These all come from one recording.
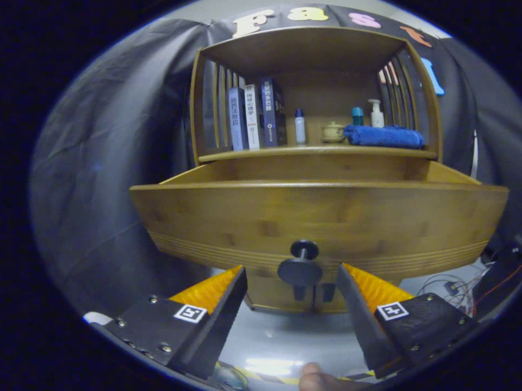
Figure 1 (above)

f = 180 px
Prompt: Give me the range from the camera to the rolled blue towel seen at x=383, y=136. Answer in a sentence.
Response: The rolled blue towel seen at x=383, y=136 sits about 29.9 cm away.

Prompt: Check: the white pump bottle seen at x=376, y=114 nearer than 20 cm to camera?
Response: No

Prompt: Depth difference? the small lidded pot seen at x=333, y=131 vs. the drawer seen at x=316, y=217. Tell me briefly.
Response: Looks like 36.7 cm.

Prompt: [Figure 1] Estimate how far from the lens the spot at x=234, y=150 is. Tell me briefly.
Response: Close to 55.5 cm.

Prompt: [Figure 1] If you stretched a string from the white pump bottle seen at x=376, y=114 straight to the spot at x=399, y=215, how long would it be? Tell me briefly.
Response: Roughly 54.6 cm in a straight line.

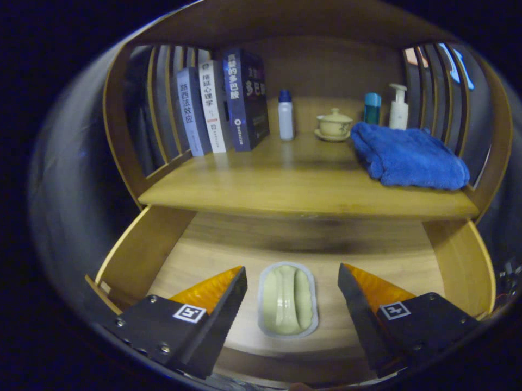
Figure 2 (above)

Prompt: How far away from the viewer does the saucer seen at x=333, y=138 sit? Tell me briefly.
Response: 34.3 cm or so.

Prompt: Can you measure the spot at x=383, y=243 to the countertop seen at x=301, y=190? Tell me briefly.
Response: approx 19.4 cm

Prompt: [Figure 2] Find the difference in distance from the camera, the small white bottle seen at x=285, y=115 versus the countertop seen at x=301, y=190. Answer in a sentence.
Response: It's 13.0 cm deeper.

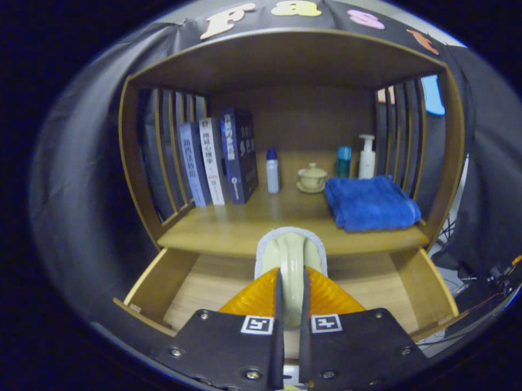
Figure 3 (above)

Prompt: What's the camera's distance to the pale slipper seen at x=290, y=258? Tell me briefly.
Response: Depth: 13.4 cm.

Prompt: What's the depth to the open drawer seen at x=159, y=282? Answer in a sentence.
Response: The camera is 27.2 cm from the open drawer seen at x=159, y=282.

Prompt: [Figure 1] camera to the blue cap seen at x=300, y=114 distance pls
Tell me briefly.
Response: Depth: 52.8 cm.

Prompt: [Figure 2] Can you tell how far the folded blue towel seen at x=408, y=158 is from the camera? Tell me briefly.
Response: Roughly 16.2 cm.

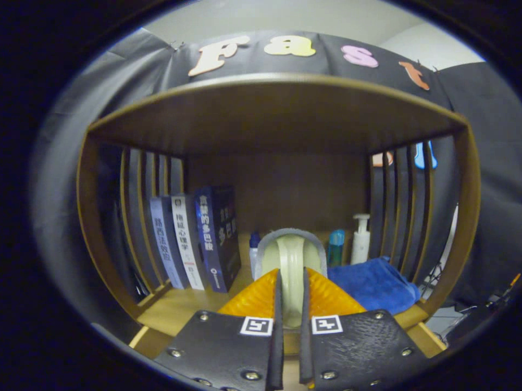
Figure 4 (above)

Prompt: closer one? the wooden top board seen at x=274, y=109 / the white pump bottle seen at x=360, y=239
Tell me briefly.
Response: Should be the wooden top board.

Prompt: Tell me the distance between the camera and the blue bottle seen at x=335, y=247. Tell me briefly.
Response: Approximately 37.4 cm.

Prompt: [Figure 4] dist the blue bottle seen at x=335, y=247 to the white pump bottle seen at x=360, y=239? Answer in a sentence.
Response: It's about 7.5 cm.

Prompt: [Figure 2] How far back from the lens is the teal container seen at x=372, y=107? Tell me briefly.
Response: 28.3 cm, roughly.

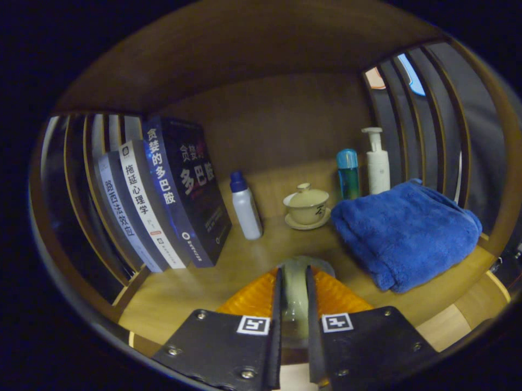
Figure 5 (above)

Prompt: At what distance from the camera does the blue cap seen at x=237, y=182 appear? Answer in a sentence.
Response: It's 28.7 cm away.

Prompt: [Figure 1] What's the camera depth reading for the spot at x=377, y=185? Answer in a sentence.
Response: The depth is 10.6 cm.

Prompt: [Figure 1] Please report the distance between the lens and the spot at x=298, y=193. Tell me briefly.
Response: 12.9 cm or so.

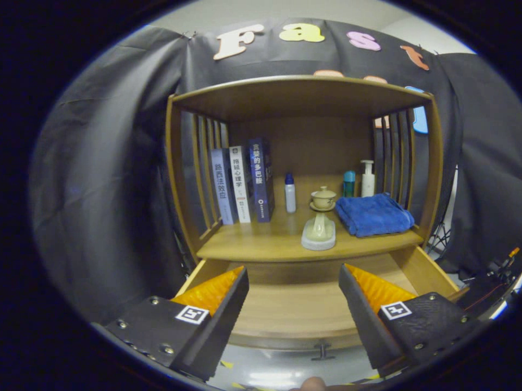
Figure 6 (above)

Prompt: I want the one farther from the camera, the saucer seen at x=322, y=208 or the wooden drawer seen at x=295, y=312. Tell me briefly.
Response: Looks like the saucer.

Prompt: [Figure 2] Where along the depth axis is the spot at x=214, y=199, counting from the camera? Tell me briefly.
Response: 22.1 cm.

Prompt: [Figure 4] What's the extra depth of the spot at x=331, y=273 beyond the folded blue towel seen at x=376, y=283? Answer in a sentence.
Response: It's 6.7 cm deeper.

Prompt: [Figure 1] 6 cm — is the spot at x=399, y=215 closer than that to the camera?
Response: No

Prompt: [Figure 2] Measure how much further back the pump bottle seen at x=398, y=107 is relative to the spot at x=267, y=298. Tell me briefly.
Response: 6.3 cm, approximately.

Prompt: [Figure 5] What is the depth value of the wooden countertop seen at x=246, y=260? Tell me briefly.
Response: Around 24.9 cm.

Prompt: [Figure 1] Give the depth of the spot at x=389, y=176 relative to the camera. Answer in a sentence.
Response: That's 33.0 cm.

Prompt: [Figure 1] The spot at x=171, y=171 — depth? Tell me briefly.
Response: Approximately 71.4 cm.

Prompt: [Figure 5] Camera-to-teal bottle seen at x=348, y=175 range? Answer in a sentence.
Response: The depth is 27.7 cm.

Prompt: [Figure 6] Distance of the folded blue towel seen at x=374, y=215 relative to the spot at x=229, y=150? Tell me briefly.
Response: roughly 42.4 cm

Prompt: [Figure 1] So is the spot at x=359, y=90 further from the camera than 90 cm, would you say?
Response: No

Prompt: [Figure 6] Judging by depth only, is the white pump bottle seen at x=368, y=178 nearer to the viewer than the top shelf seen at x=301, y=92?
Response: No

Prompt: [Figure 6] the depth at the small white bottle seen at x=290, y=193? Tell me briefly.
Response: Around 55.5 cm.

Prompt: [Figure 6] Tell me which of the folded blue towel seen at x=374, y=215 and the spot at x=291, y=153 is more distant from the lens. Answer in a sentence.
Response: The farther one is the spot at x=291, y=153.

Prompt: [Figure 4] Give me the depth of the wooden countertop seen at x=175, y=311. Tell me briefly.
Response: 24.9 cm, roughly.

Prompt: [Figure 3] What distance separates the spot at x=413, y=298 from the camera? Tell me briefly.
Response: Estimated at 18.7 cm.

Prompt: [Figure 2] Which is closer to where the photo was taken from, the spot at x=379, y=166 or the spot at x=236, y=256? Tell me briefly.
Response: The spot at x=379, y=166, it seems.

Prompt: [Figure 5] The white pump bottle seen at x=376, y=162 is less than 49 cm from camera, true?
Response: Yes

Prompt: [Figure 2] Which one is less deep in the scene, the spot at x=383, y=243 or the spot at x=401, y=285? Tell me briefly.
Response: The spot at x=401, y=285, it seems.

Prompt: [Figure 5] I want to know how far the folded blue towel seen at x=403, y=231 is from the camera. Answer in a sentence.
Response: That's 13.8 cm.

